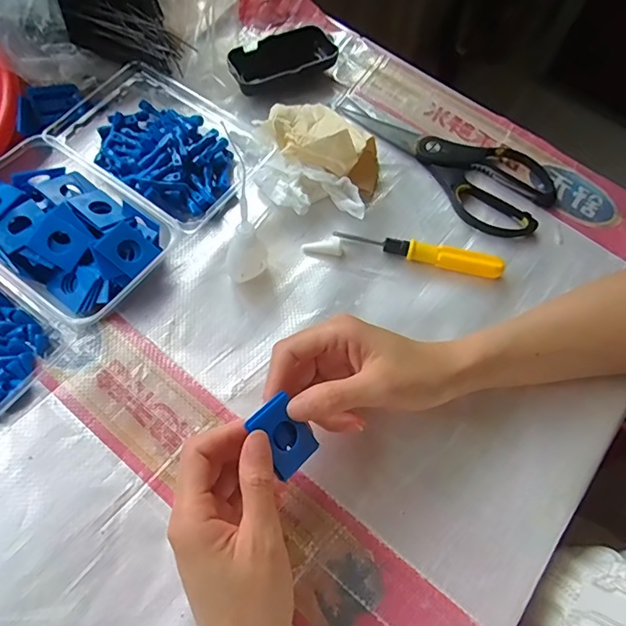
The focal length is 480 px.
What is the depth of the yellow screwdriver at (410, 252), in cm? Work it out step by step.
Edges: (333, 234), (504, 270)
Actual size parallel to the image plane ≈ 14.9 cm
Size in the image = √((504 - 333)² + (270 - 234)²) = 175 px
Depth = focal length × actual size / size in the image = 480 × 14.9 / 175 = 40.9 cm
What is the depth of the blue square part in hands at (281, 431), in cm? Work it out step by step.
Edges: (261, 407), (302, 464)
Actual size parallel to the image plane ≈ 4.4 cm
Size in the image = √((302 - 261)² + (464 - 407)²) = 70 px
Depth = focal length × actual size / size in the image = 480 × 4.4 / 70 = 30.2 cm
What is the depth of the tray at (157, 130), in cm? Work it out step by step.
Edges: (84, 97), (232, 195)
Actual size parallel to the image plane ≈ 16.1 cm
Size in the image = √((232 - 84)² + (195 - 97)²) = 178 px
Depth = focal length × actual size / size in the image = 480 × 16.1 / 178 = 43.4 cm
